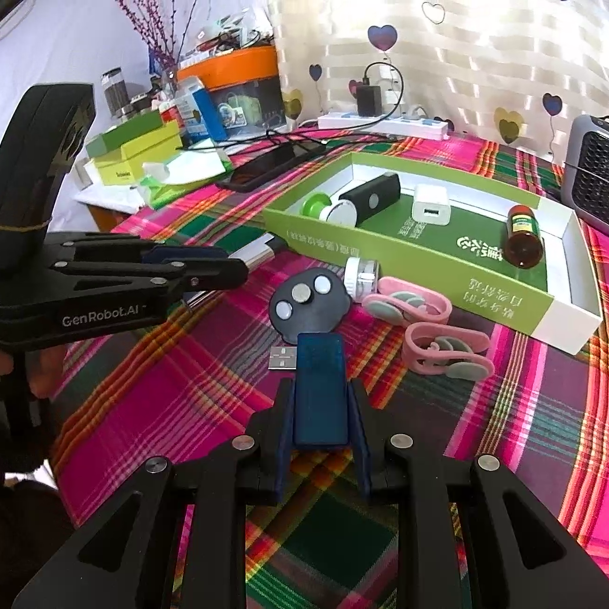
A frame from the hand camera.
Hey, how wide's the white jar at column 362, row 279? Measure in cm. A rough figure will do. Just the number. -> 2
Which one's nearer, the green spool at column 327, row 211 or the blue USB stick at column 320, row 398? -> blue USB stick
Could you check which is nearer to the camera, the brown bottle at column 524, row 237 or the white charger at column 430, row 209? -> brown bottle
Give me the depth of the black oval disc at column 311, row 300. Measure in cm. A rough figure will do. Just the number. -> 16
